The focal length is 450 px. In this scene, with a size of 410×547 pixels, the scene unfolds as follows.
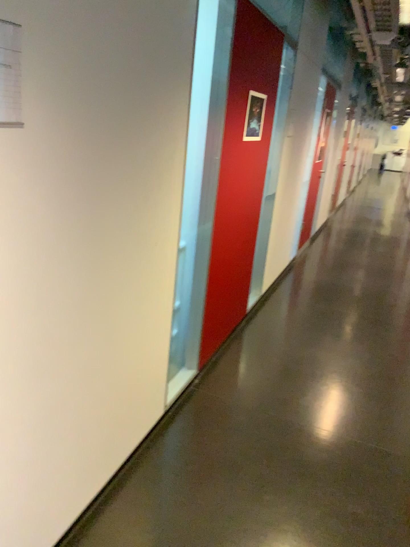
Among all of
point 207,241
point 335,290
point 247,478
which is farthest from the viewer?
point 335,290

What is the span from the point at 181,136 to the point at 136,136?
32 centimetres

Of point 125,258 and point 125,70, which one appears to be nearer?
point 125,70

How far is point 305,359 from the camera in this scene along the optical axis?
3281mm

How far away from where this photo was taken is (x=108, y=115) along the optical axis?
1.40 m

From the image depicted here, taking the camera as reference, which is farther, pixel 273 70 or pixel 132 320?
pixel 273 70

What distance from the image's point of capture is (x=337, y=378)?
120 inches

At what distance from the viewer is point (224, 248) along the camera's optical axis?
8.86 feet

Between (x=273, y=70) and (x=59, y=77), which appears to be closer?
(x=59, y=77)

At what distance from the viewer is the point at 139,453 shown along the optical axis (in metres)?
2.17

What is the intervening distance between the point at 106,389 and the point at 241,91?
5.89 feet

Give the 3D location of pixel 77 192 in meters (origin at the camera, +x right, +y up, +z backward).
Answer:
(-0.37, 0.22, -1.33)

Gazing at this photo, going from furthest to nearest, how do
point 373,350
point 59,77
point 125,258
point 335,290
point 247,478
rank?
point 335,290
point 373,350
point 247,478
point 125,258
point 59,77

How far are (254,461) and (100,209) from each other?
4.84 feet

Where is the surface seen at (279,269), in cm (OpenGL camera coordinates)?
(79, -2, -473)

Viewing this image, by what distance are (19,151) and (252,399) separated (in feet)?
6.83

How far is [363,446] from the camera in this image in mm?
2398

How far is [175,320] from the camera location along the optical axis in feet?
8.79

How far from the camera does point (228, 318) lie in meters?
3.26

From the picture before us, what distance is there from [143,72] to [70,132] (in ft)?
1.49

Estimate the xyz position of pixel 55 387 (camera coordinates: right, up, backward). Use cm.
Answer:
(-46, -37, -141)

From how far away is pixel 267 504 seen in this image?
1965 mm

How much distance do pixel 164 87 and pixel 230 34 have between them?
847mm
